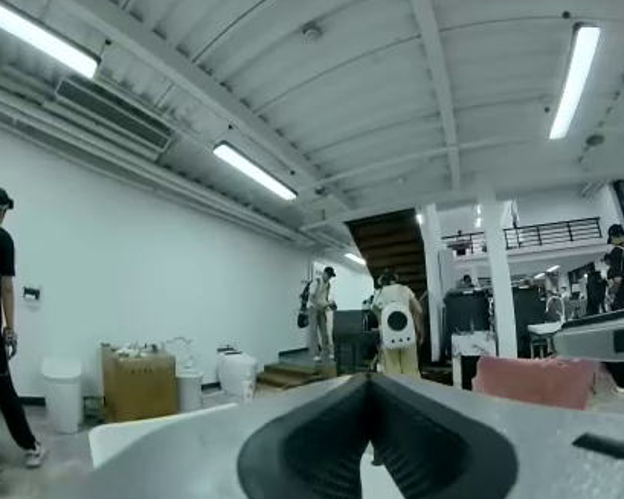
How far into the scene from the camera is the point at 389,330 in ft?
6.278

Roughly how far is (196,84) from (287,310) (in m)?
4.064

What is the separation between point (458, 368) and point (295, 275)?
146.90 inches

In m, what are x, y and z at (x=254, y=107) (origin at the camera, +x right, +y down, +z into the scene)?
(-0.622, -1.403, 2.147)

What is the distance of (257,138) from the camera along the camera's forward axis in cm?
232.0

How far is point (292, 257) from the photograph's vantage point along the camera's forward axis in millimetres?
5085

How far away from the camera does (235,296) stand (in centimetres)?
378.8

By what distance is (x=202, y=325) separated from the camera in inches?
127.09

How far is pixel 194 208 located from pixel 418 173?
3.294m

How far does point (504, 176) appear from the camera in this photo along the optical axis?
243.9cm

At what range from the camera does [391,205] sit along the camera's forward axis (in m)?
3.415

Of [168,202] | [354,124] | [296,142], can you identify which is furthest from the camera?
[168,202]

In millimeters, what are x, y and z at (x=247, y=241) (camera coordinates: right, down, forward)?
(-1138, -137, 4149)

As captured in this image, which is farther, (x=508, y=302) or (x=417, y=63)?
(x=508, y=302)

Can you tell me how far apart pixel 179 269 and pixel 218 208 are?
102.5cm

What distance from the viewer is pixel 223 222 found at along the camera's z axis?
3.778 metres

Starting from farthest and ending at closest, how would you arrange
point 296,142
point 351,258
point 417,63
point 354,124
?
point 351,258 → point 296,142 → point 354,124 → point 417,63

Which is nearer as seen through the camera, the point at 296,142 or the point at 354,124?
the point at 354,124

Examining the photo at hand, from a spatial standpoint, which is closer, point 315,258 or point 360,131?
point 360,131

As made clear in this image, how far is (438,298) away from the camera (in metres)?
3.149

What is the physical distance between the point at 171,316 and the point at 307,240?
285.8cm

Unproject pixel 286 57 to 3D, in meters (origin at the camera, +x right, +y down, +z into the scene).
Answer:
(-0.278, -1.543, 1.597)

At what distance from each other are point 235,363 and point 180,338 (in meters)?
0.825
